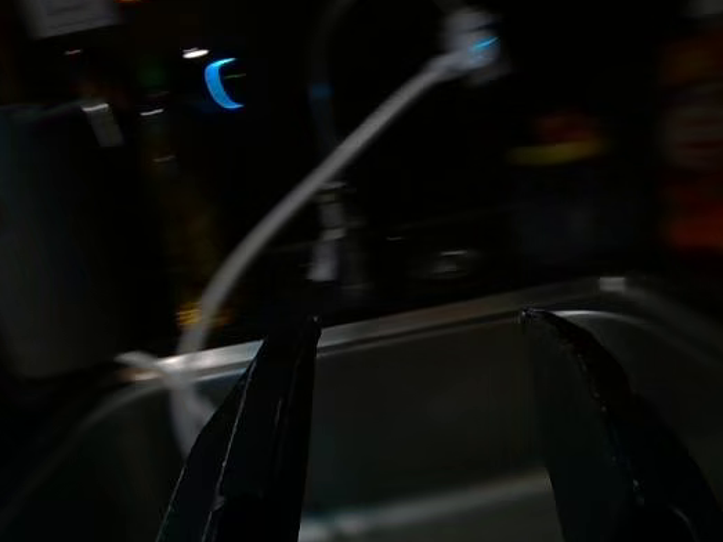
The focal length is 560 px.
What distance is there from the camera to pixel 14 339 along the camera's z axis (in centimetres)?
52.4

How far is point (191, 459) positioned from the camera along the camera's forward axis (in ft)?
0.239

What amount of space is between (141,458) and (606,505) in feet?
1.731

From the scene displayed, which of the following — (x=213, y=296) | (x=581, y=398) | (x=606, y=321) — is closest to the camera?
(x=581, y=398)

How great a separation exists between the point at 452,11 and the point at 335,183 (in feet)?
0.633

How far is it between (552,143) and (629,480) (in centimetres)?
54.0

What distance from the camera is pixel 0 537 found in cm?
38.0

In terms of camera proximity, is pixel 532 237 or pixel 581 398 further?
pixel 532 237

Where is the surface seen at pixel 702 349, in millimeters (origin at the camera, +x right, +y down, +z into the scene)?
(259, 59, 419)

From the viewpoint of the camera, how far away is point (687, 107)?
1.610 feet

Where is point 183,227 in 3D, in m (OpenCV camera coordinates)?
(-0.174, -0.044, 0.557)

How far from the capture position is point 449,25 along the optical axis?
0.465 m

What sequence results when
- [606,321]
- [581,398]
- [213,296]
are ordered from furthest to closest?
[606,321], [213,296], [581,398]

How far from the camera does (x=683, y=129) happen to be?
1.632ft

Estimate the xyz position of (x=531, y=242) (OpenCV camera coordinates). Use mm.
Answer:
(185, -32, 602)

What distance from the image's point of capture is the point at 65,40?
581mm

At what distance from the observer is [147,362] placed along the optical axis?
55.6 cm

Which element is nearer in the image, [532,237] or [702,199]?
[702,199]

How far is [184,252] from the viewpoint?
56.7 centimetres

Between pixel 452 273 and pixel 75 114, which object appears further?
pixel 452 273

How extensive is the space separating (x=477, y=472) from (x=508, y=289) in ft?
0.626

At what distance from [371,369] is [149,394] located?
0.209 metres

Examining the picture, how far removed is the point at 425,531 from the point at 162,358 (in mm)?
309
